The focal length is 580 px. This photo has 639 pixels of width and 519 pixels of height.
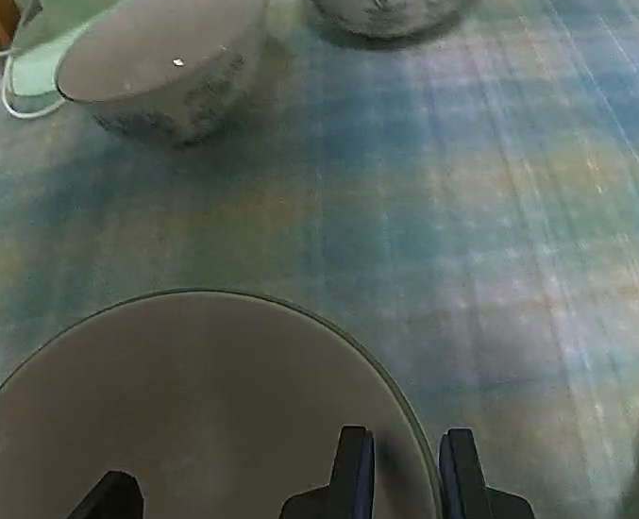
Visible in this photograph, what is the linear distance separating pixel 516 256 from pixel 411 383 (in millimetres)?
74

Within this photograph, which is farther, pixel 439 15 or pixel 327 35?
pixel 327 35

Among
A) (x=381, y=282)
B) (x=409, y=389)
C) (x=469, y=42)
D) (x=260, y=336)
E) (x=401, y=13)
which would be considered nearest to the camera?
(x=260, y=336)

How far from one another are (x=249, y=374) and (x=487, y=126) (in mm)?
210

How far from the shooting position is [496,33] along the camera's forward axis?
0.344 meters

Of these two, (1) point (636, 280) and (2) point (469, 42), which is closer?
(1) point (636, 280)

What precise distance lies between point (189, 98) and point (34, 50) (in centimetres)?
26.9

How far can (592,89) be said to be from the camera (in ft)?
0.975

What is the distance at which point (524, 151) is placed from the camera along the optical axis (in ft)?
0.909

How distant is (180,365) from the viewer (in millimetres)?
144

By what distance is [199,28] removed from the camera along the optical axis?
33.0cm

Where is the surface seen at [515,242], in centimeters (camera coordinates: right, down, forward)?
(8.6, -0.8, 24.6)

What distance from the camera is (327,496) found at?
0.093 meters

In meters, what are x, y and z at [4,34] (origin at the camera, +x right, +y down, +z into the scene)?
(-0.354, -0.249, 0.542)

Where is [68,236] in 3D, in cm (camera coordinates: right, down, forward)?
(-14.4, -1.5, 31.2)

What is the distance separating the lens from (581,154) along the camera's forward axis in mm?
269

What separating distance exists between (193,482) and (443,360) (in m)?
0.112

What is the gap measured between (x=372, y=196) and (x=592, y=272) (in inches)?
4.29

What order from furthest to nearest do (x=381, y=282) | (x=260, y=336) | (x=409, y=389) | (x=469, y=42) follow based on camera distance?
(x=469, y=42) > (x=381, y=282) > (x=409, y=389) > (x=260, y=336)

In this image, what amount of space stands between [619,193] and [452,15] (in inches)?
7.33

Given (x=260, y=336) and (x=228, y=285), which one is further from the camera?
(x=228, y=285)

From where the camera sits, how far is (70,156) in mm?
359

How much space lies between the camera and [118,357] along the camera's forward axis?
0.469 ft
